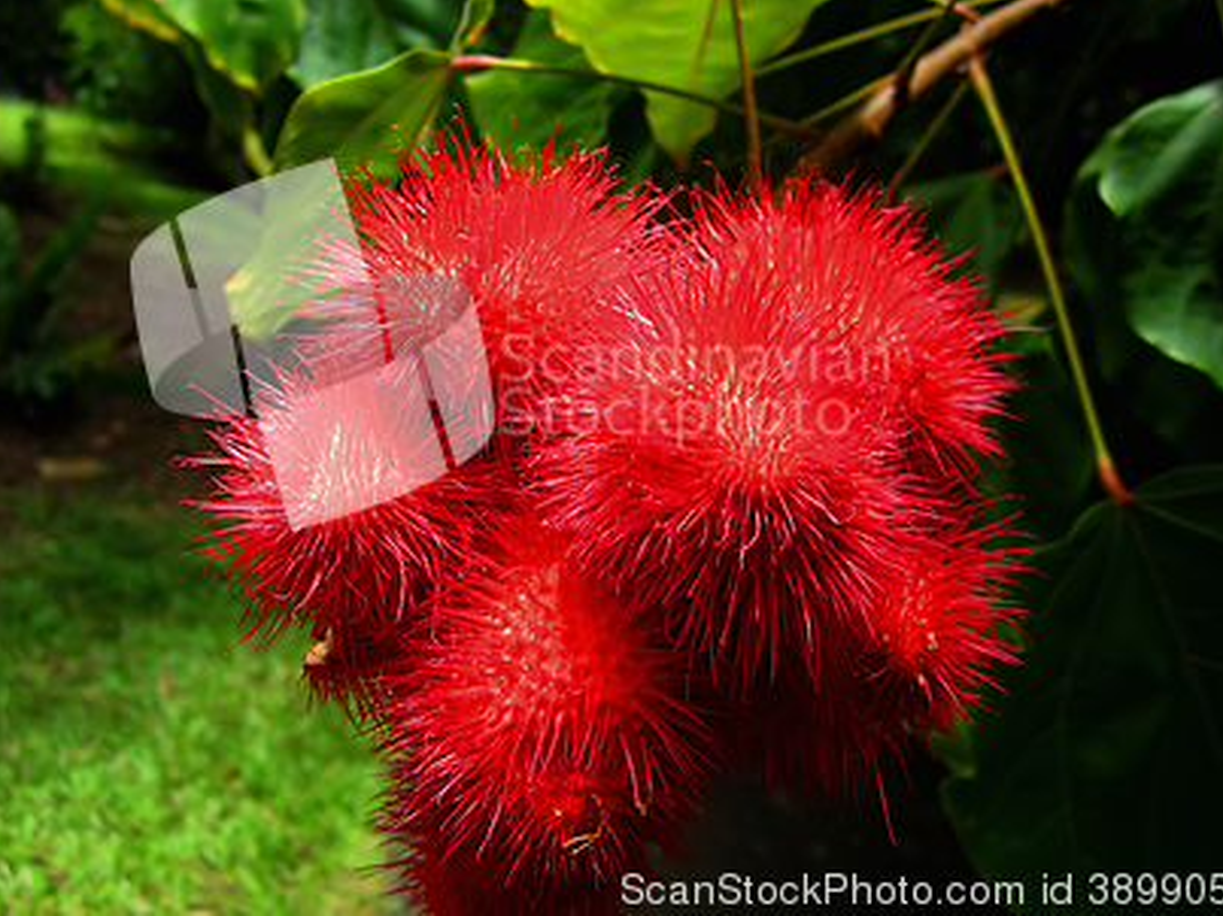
Judge whether the red spiky fruit pod @ (x=729, y=468) lies more than 5 centimetres away from the camera. Answer in JSON.
=> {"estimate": true}
What's the distance to pixel (x=717, y=677) from the camera position? I need it in cm. Answer in JSON.
=> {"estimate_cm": 12.3}
Any idea how far the red spiky fruit pod @ (x=729, y=468) is from pixel (x=717, y=677)? I need it in cm. Answer in JSON.
=> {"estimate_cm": 2.9}
What's the as-the-crow-flies distance from pixel (x=1203, y=307) to pixel (x=660, y=31)? I need it in cm. Answer in JSON.
=> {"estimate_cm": 12.1}
